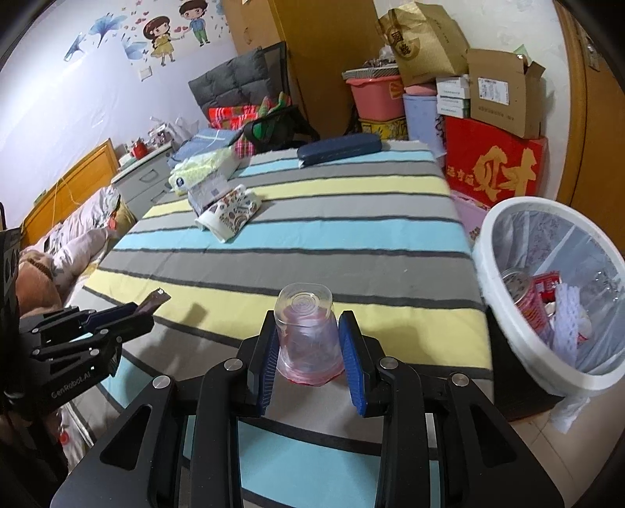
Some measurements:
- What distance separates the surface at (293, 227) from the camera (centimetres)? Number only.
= 26.0
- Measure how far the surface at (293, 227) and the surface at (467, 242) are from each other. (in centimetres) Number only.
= 17.9
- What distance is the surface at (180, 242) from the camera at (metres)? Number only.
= 0.304
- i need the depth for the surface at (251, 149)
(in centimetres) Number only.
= 69.2
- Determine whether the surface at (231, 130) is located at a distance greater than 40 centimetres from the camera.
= yes
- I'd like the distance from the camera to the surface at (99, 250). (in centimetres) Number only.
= 73.1
